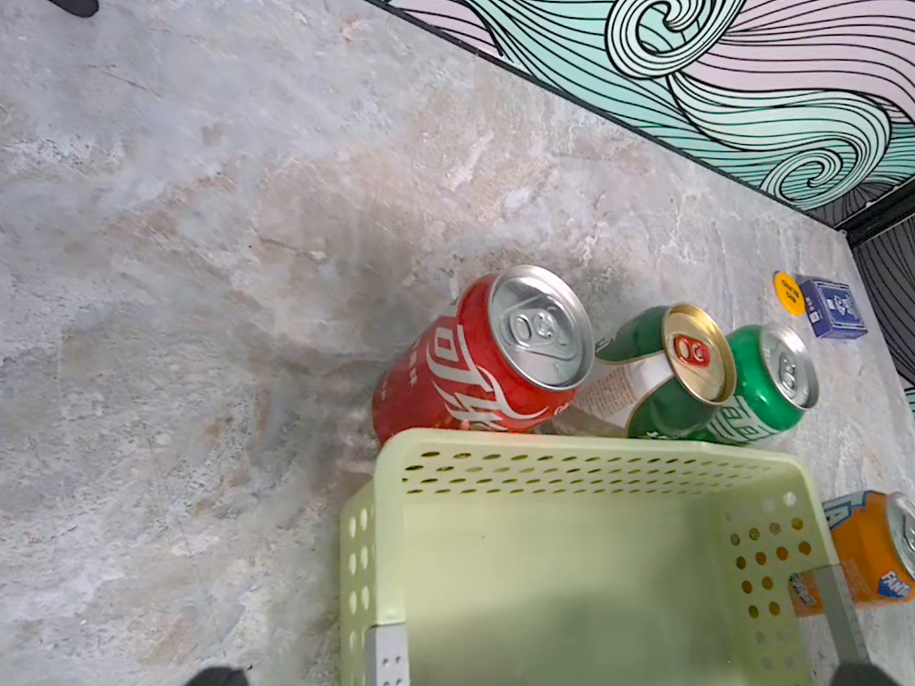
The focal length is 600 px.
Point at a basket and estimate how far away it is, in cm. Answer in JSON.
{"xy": [588, 565], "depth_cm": 35.6}
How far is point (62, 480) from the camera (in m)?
0.232
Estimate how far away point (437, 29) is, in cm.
50.3
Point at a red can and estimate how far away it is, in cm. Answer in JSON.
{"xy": [498, 364], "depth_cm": 23.8}
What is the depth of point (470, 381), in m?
0.244
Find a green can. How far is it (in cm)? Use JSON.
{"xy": [773, 360], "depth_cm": 35.3}
